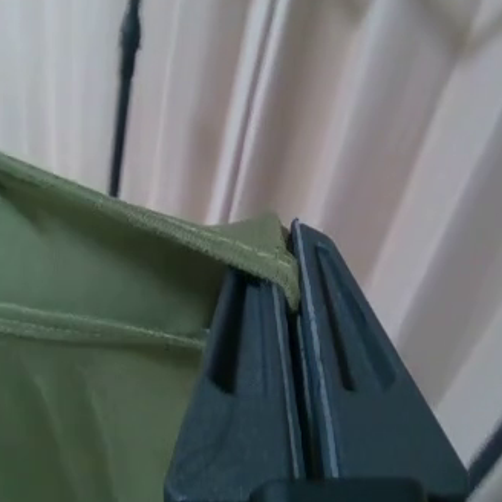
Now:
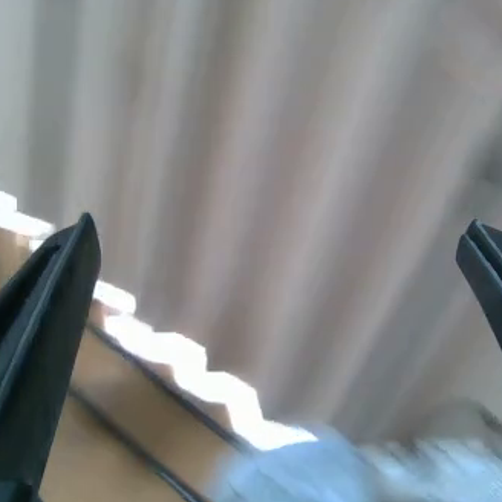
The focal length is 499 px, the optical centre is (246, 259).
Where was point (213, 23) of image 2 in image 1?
[279, 89]
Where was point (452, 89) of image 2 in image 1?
out of view
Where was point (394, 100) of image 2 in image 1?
[477, 175]
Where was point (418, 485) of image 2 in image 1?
out of view
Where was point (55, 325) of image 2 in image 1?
on the gripper
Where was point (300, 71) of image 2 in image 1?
[371, 140]
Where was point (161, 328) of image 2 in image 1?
hidden
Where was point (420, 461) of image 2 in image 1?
out of view
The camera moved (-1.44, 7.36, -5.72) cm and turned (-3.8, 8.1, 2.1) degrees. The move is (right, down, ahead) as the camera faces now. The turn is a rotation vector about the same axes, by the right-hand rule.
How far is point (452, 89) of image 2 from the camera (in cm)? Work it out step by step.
Match in image 1: out of view, so can't triangulate
Estimated depth ≈ 71.1 cm
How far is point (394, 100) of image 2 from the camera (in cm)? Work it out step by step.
Match in image 1: (477, 175)
Lens distortion: small
Corrected for the turn = (477, 175) rotated by (3.8, -8.1, -2.1) degrees = (395, 139)
Disparity in y = 139 - 100 = 39 px
Pixels from centre = 139 - 259 = -120 px
Depth = (focal length * move down - pixels from centre * move ahead) / disparity = (499 * 7.36 - (-120) * (-5.72)) / 39 = (3672.64 - 686.4) / 39 = 2986.24 / 39 = 76.6 cm
